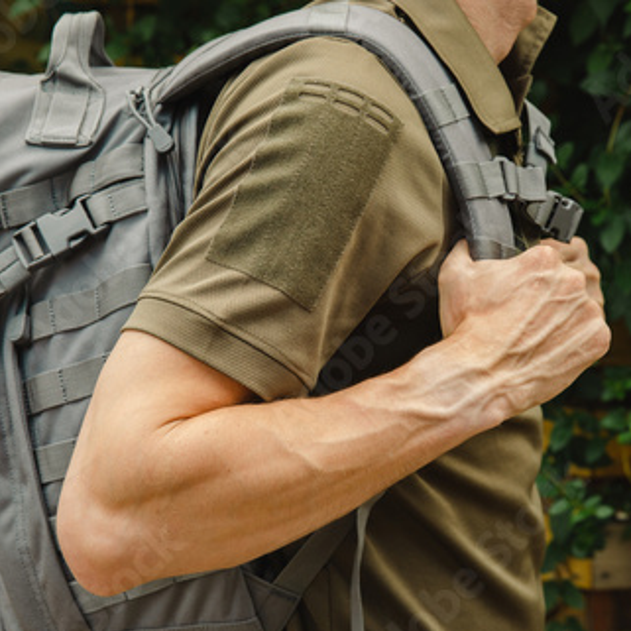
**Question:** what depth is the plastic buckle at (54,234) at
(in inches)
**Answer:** roughly 42.8 in

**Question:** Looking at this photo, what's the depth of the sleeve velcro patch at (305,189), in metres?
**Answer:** roughly 0.989 m

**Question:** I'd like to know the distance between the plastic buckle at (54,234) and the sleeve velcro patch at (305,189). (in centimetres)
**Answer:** roughly 19.3 cm

